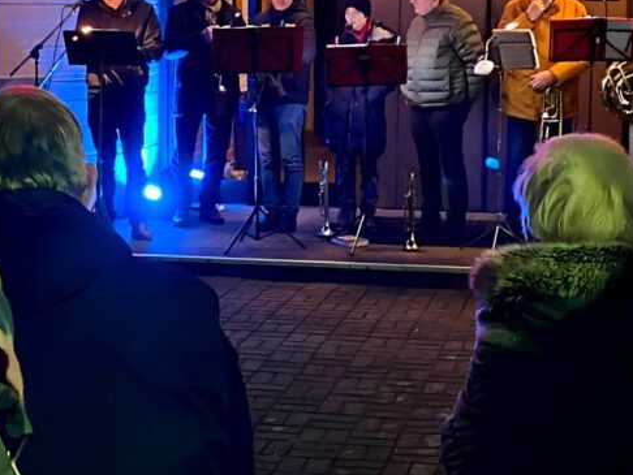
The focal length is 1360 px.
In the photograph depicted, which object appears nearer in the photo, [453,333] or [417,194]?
[453,333]

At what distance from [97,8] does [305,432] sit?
4802 mm

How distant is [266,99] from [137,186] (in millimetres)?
1207

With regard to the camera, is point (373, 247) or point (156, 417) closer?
point (156, 417)

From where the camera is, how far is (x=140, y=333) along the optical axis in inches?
108

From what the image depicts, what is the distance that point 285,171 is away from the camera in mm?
10669

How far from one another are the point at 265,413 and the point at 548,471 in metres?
3.94

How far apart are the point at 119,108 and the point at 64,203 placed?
299 inches

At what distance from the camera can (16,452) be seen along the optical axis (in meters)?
2.42

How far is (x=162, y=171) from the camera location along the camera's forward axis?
11916mm

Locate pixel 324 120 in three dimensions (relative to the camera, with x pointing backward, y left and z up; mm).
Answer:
(-10859, -68, 938)

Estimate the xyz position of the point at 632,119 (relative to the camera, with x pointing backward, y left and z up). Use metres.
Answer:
(-9.96, -2.32, 0.87)

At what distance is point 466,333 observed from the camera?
8359 millimetres

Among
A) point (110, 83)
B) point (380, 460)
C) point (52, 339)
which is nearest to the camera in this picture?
point (52, 339)

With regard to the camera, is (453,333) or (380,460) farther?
(453,333)

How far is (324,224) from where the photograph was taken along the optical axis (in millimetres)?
10561

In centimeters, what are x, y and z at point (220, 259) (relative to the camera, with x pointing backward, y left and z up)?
(-994, 70, -16)

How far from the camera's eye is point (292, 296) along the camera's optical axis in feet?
30.7

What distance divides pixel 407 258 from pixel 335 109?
1.53 meters

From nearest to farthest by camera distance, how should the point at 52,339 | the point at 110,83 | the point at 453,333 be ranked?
1. the point at 52,339
2. the point at 453,333
3. the point at 110,83

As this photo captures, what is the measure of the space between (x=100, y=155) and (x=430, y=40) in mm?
2641

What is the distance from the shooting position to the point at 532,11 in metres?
10.3

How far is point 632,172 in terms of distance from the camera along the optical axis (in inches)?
128
